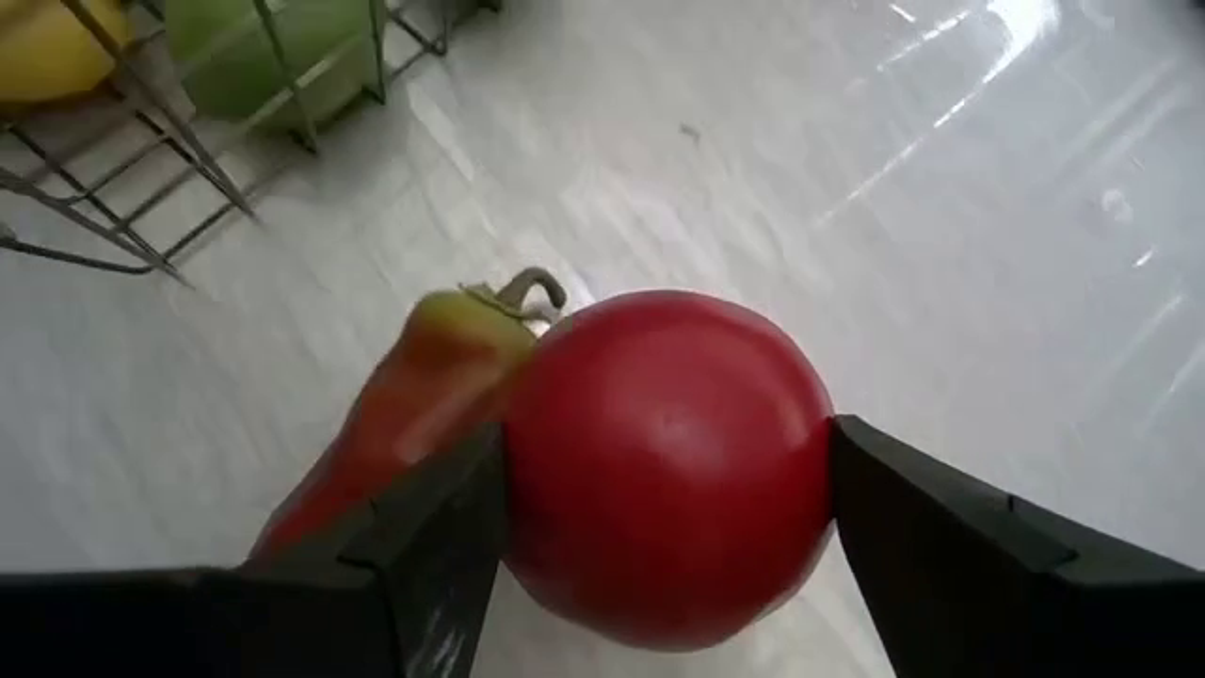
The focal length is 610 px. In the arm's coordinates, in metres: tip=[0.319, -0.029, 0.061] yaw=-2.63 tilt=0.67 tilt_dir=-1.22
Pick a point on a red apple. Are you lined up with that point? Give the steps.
Red apple: at (663, 462)
Where the gripper would land if it went straight down: (671, 446)
Offset right in the picture ≈ -0.006 m
Offset up in the picture ≈ -0.005 m
Picture right, in the arm's axes = (cos(yaw), sin(yaw)) = (cos(-2.63), sin(-2.63)) = (-0.872, -0.490)
Picture up, in the arm's axes = (-sin(yaw), cos(yaw)) = (0.490, -0.872)
Move = offset right × picture right + offset up × picture up = -0.006 × (-0.872, -0.490) + (-0.005) × (0.490, -0.872) = (0.003, 0.007) m
Target = tip + move = (0.319, -0.029) + (0.003, 0.007) = (0.322, -0.022) m
Distance to move = √(0.003² + 0.007²) = 0.008 m
Lined up (within 0.02 m)? 0.008 < 0.02, so yes
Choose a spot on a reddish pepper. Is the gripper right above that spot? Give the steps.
Reddish pepper: at (386, 424)
Where the gripper would land if it went straight down: (671, 446)
Offset right in the picture ≈ -0.056 m
Offset up in the picture ≈ 0.008 m
Picture right, in the arm's axes = (cos(yaw), sin(yaw)) = (cos(-2.63), sin(-2.63)) = (-0.872, -0.490)
Picture up, in the arm's axes = (-sin(yaw), cos(yaw)) = (0.490, -0.872)
Move = offset right × picture right + offset up × picture up = -0.056 × (-0.872, -0.490) + 0.008 × (0.490, -0.872) = (0.053, 0.020) m
Target = tip + move = (0.319, -0.029) + (0.053, 0.020) = (0.372, -0.009) m
Distance to move = √(0.053² + 0.020²) = 0.057 m
Lined up (within 0.02 m)? 0.057 ≥ 0.02, so no
